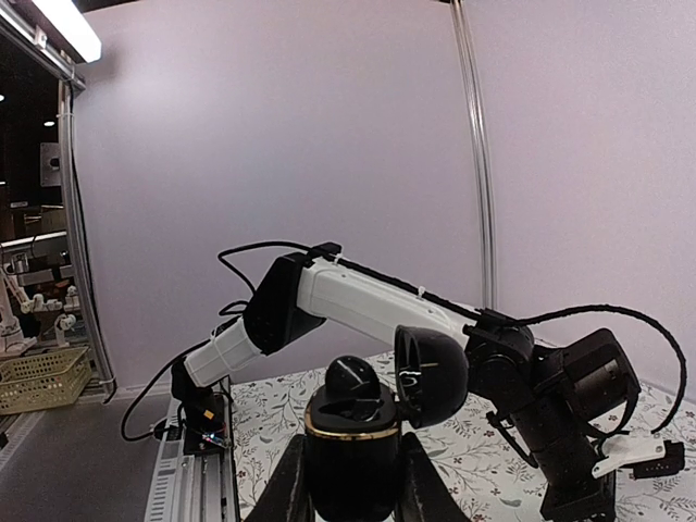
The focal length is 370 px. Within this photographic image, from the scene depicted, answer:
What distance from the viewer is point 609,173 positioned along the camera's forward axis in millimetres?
584

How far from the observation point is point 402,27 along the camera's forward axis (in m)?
0.844

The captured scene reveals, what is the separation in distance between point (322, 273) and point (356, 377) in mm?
272

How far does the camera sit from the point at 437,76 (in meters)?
0.893

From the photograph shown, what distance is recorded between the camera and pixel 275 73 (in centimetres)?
76.8

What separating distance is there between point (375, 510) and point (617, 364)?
0.904ft

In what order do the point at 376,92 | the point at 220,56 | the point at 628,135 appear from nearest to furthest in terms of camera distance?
1. the point at 628,135
2. the point at 220,56
3. the point at 376,92

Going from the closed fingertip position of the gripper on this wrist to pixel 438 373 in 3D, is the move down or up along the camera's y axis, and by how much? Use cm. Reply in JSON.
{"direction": "up", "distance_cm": 2.4}

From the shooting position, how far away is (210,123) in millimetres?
739

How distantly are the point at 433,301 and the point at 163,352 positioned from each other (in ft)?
2.238

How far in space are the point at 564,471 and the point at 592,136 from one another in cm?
62.6

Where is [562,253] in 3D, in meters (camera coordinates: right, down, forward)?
(0.476, -0.012, 0.735)

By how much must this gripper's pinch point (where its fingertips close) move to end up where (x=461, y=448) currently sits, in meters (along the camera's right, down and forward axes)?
(0.163, 0.225, 0.387)

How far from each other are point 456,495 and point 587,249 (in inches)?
21.91

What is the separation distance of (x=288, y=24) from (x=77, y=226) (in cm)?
66.9

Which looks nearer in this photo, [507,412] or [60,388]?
[507,412]

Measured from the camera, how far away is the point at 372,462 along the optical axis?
3.06 inches

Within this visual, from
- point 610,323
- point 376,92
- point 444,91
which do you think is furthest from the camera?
point 444,91

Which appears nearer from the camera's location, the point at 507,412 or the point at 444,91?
the point at 507,412

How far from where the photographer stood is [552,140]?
27.88 inches

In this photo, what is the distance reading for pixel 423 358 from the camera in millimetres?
91

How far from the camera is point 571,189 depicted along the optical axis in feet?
2.248

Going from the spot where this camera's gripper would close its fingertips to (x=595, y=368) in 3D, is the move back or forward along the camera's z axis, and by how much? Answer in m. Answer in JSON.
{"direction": "forward", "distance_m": 0.164}

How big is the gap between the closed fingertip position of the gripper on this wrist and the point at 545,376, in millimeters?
259

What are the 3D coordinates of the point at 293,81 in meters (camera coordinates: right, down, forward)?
(-0.130, -0.411, 0.782)

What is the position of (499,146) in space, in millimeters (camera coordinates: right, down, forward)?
(391, -294, 882)

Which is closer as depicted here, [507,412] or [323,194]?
[507,412]
